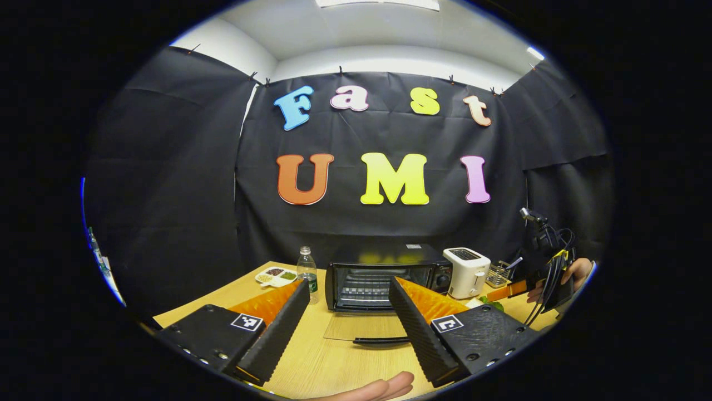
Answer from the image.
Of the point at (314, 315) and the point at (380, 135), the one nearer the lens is the point at (314, 315).
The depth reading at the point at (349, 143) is 0.845 metres.
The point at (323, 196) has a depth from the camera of 0.846 metres.
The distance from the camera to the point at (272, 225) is 0.844 metres.
